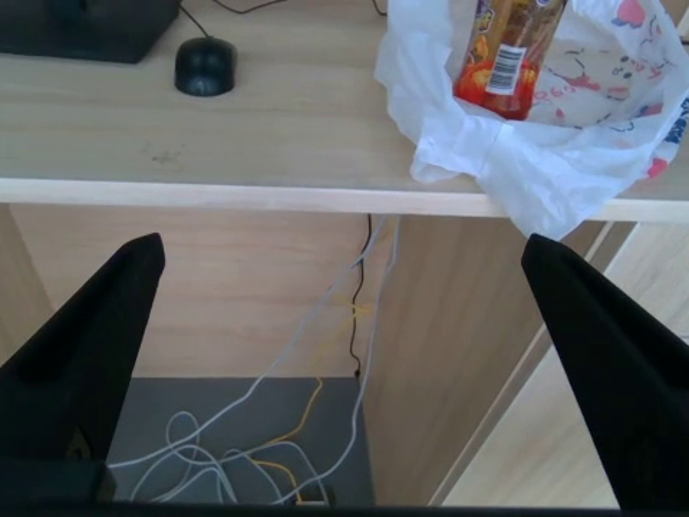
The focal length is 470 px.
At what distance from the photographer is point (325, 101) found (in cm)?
40.1

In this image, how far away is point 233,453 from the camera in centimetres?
106.2

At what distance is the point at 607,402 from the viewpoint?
100mm

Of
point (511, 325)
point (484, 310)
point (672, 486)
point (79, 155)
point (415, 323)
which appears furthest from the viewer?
point (415, 323)

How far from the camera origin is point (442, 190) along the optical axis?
31.7 centimetres

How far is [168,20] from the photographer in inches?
19.44

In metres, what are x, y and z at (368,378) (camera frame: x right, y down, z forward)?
(0.059, 0.286, 1.120)

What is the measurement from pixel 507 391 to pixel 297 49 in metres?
0.421

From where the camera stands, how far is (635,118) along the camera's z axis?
14.55 inches

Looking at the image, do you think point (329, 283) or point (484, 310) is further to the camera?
point (329, 283)

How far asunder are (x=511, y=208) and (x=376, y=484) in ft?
2.985

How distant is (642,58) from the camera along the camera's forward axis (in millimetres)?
437

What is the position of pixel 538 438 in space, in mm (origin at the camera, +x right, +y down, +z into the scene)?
(233, 216, 575)

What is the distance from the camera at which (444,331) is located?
677 mm

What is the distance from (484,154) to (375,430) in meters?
0.874

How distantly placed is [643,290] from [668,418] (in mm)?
378

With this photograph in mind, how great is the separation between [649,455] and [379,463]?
40.03 inches

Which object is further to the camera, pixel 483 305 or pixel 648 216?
pixel 483 305

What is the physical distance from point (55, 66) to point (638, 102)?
19.44 inches

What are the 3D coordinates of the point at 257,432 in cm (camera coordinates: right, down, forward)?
(-20.2, 41.5, 110.2)

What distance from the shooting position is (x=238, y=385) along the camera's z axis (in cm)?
117.4

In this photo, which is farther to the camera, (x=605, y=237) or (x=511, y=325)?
(x=511, y=325)

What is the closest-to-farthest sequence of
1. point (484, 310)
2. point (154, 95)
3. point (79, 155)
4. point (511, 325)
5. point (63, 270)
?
1. point (79, 155)
2. point (154, 95)
3. point (511, 325)
4. point (484, 310)
5. point (63, 270)
